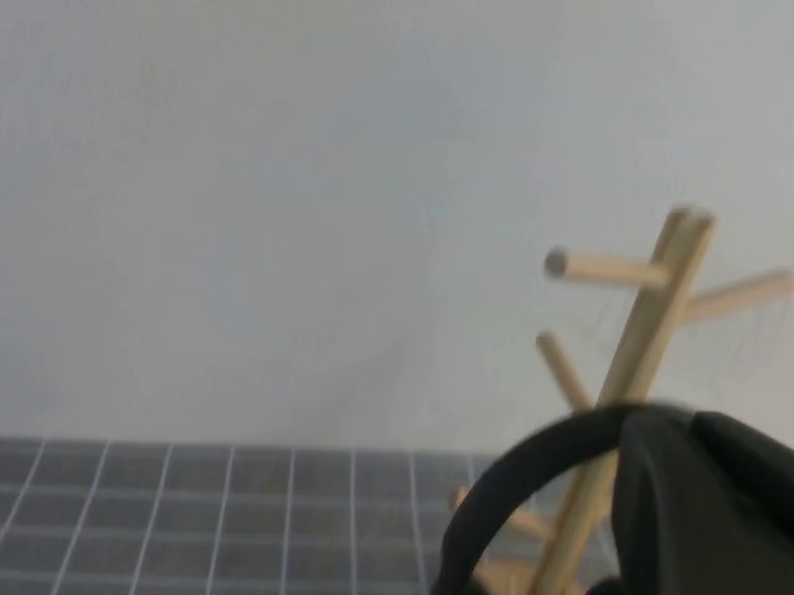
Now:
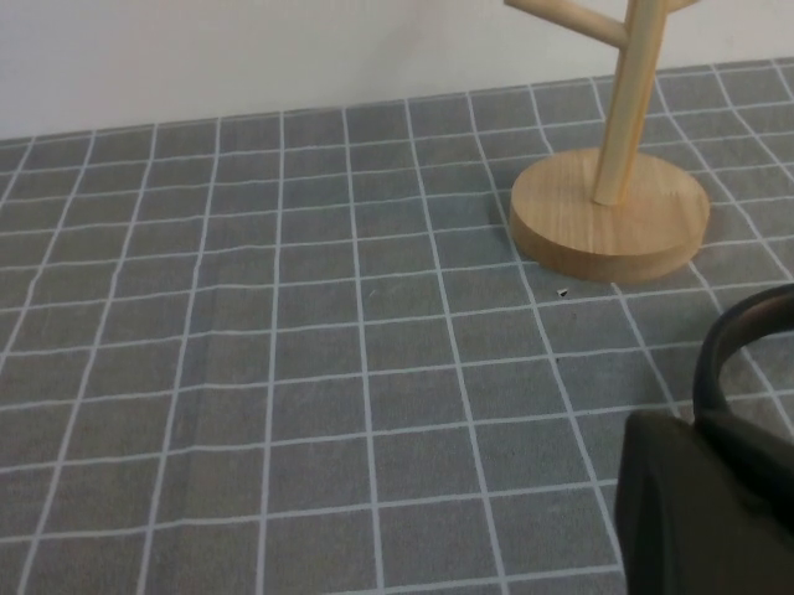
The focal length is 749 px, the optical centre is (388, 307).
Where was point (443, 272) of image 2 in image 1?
out of view
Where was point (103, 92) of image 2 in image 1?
[55, 408]
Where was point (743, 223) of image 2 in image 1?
out of view
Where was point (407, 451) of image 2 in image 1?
out of view
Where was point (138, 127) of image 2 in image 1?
[83, 439]
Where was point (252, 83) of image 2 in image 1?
[206, 417]
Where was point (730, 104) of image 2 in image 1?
hidden
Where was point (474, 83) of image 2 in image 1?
[419, 440]
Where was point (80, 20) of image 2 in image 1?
[46, 351]
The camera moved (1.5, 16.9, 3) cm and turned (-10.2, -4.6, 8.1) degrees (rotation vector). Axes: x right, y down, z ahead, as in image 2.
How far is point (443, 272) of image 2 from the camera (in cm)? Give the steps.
Match in image 1: out of view, so can't triangulate
Depth by eye ≈ 44.8 cm
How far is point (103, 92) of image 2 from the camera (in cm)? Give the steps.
Match in image 1: (55, 408)
Lens distortion: small
Without the rotation = (55, 408) rotated by (10.2, 4.6, -8.1) degrees = (136, 313)
Shift in y = 313 − 92 = 221 px
Pixels from centre = 313 − 307 = 6 px
Depth = (focal length × move down − pixels from centre × move ahead) ÷ shift = (749 × 16.9 − 6 × 3) ÷ 221 = (12658.1 − 18) ÷ 221 = 12640.1 ÷ 221 = 57.2 cm
